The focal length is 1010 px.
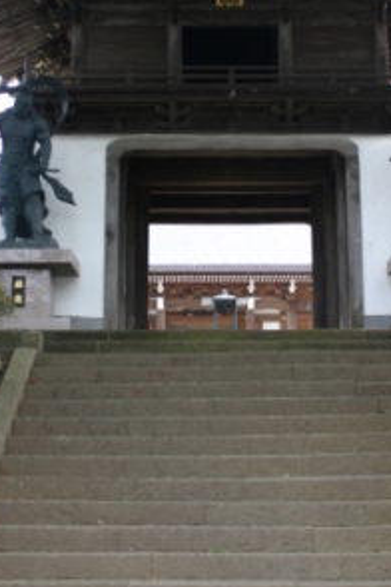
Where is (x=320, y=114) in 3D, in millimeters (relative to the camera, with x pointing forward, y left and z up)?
(12428, -1545, 2213)

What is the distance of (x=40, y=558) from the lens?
5986 mm

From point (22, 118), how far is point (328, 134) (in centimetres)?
371

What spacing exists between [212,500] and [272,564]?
775mm

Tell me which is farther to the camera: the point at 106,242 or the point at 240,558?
the point at 106,242

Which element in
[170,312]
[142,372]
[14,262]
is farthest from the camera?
[170,312]

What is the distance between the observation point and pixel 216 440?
7157 millimetres

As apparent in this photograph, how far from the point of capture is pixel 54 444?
7.20m

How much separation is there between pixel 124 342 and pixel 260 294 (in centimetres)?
1448

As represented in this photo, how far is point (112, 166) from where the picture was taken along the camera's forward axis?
1235 cm

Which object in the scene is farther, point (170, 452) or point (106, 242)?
point (106, 242)

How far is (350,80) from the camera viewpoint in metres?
12.2

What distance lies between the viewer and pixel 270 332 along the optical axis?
32.6ft

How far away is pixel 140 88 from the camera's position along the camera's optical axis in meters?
12.1

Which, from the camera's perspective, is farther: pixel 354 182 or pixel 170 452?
pixel 354 182

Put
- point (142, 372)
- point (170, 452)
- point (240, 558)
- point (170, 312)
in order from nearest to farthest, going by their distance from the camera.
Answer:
1. point (240, 558)
2. point (170, 452)
3. point (142, 372)
4. point (170, 312)

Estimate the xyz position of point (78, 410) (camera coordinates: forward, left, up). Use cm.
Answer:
(777, 88, -88)

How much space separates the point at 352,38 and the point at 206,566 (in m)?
8.47

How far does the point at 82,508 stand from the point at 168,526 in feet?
1.90

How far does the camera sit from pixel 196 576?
5855 millimetres

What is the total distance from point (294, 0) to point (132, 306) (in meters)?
4.62

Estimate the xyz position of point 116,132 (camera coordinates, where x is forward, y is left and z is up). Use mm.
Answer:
(12410, 964, 1976)

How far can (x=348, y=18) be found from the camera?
12622mm
